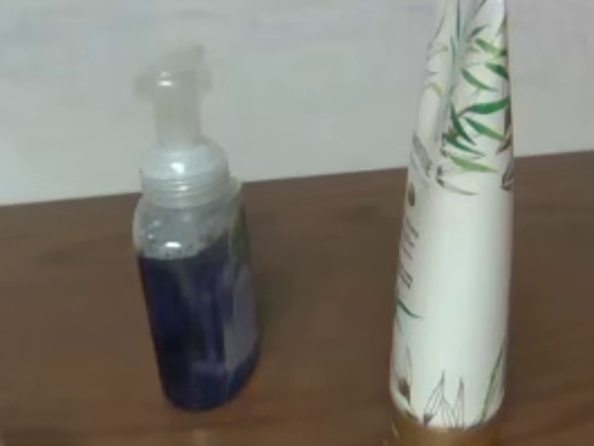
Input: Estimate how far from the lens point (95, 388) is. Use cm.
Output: Approx. 38.1 cm.
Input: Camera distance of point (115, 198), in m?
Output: Approx. 0.598 m.
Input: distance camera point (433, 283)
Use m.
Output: Approx. 0.282 m.
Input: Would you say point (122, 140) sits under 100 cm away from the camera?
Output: Yes.
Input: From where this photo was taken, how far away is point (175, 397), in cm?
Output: Approx. 36.0 cm.
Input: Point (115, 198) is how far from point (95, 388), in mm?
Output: Approx. 248 mm.
